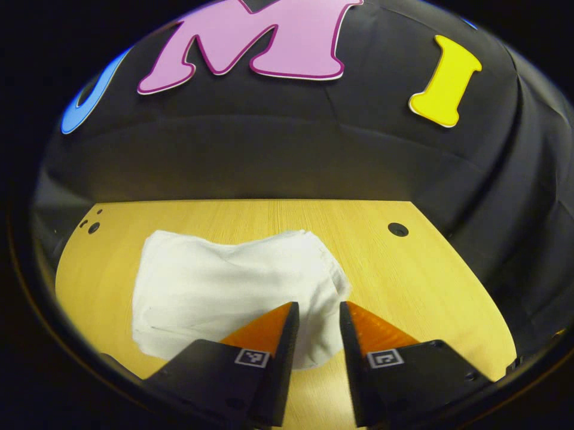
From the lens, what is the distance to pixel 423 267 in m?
0.326

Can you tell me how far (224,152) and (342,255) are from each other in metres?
0.326

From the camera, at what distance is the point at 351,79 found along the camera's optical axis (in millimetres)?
232

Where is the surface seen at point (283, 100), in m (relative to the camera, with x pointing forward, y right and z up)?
(0.267, -0.016, 0.217)

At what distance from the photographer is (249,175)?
402 millimetres

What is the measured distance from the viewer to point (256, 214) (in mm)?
439

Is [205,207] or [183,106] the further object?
[205,207]

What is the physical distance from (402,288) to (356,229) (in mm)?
181

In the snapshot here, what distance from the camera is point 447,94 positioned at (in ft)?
0.691

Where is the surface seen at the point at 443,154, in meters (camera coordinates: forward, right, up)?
(0.341, 0.385, 0.182)

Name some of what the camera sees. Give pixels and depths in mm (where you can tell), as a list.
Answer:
- white trousers (225, 292)
- wooden table (416, 280): 300 mm

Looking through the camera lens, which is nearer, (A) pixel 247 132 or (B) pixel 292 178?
(A) pixel 247 132

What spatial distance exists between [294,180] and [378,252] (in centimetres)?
25.6

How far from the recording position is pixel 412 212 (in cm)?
48.2

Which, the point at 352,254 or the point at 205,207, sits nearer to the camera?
the point at 352,254

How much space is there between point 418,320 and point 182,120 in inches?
23.02

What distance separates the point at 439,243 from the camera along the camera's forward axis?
384mm

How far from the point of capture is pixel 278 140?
33.3 cm
